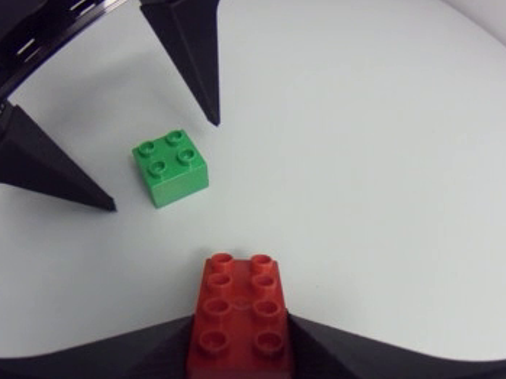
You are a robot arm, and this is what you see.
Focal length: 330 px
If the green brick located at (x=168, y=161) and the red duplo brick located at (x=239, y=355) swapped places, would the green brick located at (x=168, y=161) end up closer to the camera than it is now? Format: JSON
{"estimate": "yes"}
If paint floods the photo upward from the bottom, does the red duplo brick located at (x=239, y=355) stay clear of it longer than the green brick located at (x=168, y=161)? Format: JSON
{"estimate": "no"}
